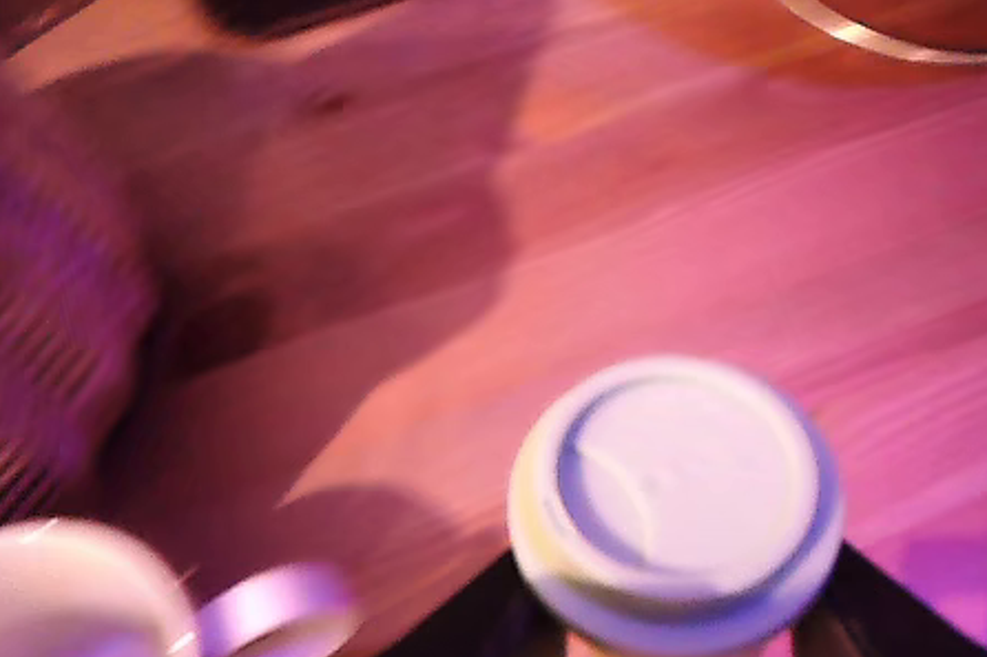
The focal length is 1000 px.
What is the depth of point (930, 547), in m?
0.316
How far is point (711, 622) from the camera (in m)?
0.090
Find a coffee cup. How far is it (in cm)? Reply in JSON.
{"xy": [673, 489], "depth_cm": 9.5}
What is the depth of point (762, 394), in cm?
10.2
